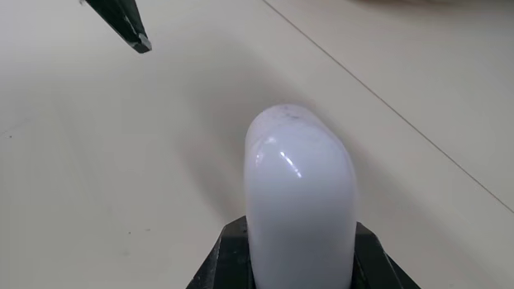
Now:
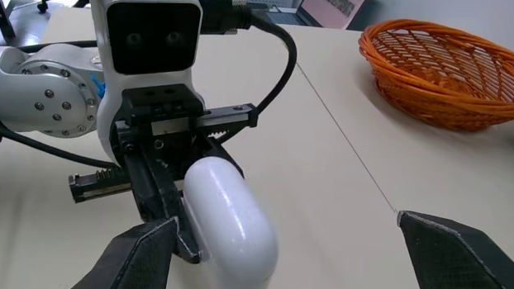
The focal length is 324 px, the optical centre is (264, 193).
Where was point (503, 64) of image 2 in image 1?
out of view
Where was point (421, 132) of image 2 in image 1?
[390, 7]
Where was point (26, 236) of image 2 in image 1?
out of view
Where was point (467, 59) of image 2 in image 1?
out of view
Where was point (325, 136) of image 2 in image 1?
[275, 38]
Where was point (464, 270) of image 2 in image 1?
on the gripper
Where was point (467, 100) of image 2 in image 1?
out of view
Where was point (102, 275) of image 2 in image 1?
on the gripper
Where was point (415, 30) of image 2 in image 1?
out of view
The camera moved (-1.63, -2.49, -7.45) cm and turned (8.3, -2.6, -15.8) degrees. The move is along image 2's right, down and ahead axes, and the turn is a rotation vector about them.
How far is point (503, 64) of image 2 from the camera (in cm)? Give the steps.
Match in image 1: out of view, so can't triangulate
Estimated depth ≈ 52.9 cm
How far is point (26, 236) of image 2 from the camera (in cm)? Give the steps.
Match in image 1: out of view, so can't triangulate
Estimated depth ≈ 23.8 cm
